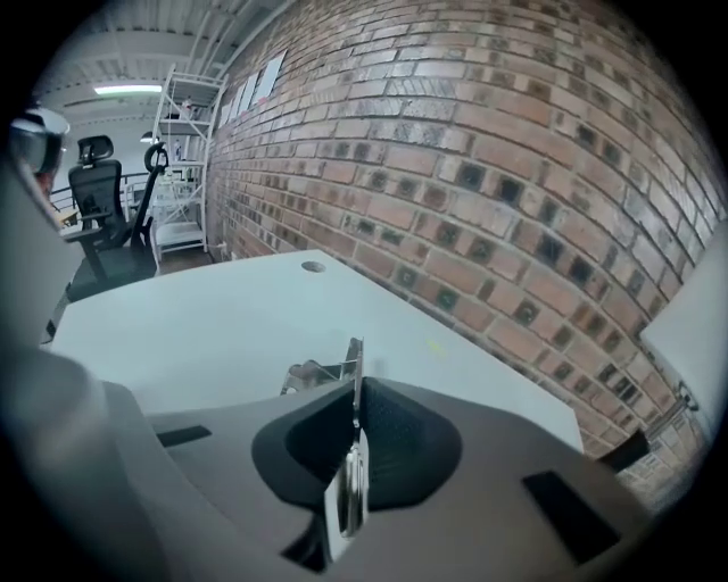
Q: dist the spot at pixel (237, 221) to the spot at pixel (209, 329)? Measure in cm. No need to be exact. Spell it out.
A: one hundred centimetres
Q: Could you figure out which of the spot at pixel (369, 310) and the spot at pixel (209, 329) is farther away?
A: the spot at pixel (369, 310)
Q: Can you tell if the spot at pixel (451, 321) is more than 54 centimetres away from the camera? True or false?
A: false
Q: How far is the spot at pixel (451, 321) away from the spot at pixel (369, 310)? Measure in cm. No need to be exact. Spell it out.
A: eighteen centimetres
